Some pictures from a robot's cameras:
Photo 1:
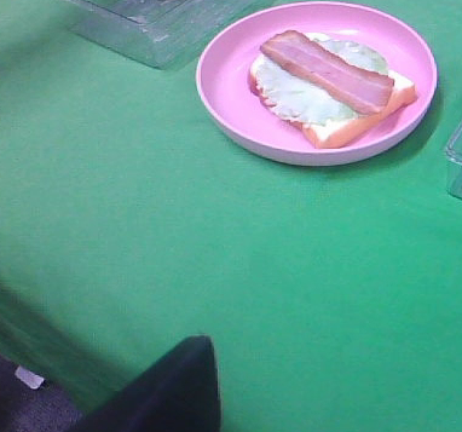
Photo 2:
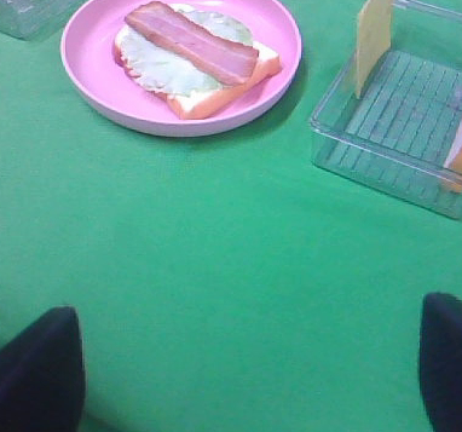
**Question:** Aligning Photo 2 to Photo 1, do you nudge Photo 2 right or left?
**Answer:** Right.

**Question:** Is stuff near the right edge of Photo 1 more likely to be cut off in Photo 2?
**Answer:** No.

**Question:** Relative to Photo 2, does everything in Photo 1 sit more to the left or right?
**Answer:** Right.

